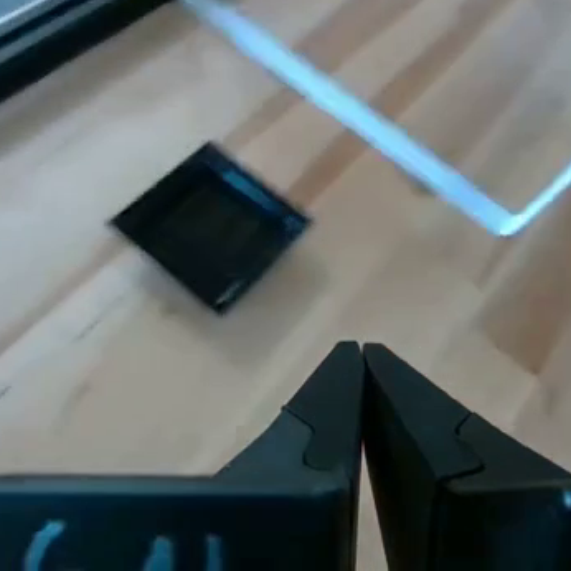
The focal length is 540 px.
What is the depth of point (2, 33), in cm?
24.3
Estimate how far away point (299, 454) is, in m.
0.061
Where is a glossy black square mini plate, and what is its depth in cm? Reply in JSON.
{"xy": [210, 223], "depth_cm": 23.6}
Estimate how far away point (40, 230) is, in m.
0.224
